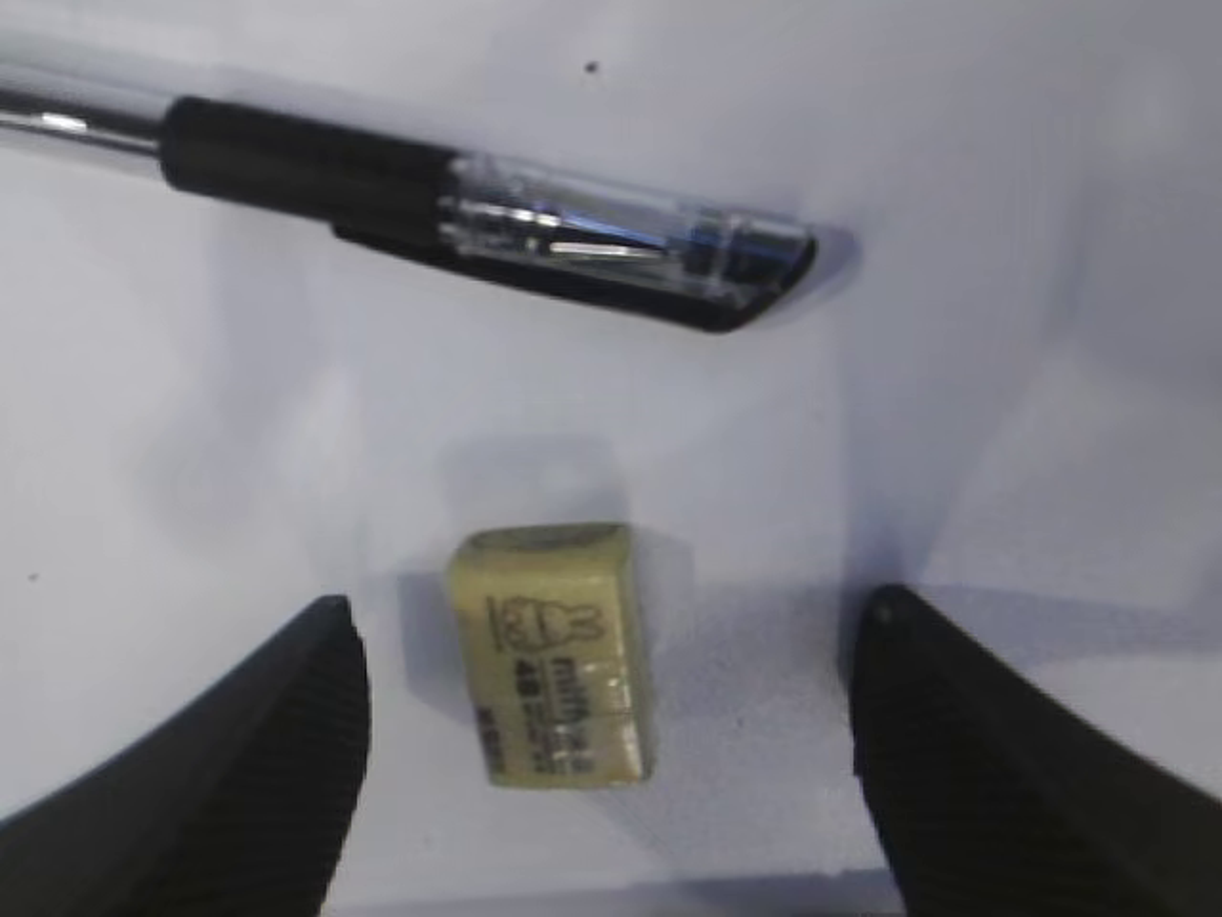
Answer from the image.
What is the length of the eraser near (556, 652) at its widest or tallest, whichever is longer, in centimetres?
My estimate is 3.3 cm.

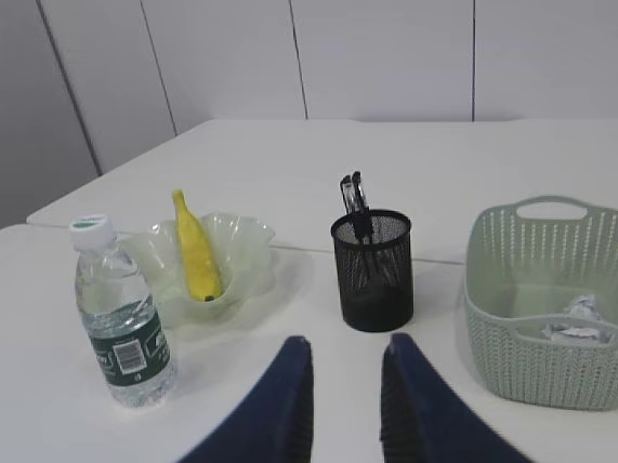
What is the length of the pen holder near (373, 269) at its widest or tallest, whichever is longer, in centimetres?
My estimate is 13.0 cm.

